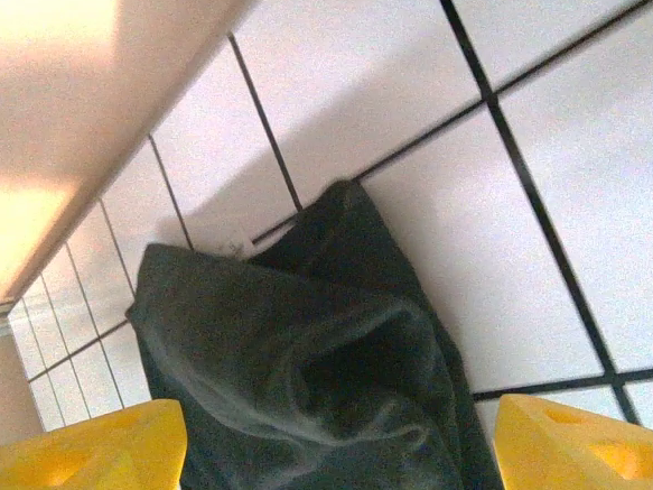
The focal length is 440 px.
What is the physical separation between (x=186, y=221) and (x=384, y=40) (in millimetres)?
168

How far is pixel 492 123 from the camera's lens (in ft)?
0.49

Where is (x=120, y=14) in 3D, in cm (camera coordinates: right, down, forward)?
(-9.7, -10.9, 21.0)

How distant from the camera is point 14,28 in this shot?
19.9 centimetres

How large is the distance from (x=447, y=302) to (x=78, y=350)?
422 millimetres

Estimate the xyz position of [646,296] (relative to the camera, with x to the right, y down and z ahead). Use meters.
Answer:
(0.095, 0.015, 0.129)

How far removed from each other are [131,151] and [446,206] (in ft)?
0.77

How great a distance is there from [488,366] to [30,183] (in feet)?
1.11

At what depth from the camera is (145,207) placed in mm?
310

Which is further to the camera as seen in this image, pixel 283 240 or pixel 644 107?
pixel 283 240

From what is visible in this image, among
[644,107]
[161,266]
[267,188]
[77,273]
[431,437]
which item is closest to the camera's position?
[644,107]

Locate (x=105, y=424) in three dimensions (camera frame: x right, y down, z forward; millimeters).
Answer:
(-39, 32, 77)

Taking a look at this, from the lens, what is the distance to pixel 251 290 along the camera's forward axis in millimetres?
202

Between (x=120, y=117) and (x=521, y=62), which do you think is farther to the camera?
(x=120, y=117)

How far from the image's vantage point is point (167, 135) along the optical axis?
0.907 feet

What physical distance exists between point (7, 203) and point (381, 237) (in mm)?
321

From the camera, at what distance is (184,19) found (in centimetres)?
22.5

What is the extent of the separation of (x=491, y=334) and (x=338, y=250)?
7.3 centimetres

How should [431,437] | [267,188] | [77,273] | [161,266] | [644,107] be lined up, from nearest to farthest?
1. [644,107]
2. [431,437]
3. [267,188]
4. [161,266]
5. [77,273]

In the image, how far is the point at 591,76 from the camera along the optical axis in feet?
0.42

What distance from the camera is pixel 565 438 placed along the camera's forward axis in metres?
0.07

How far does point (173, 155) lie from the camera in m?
0.28
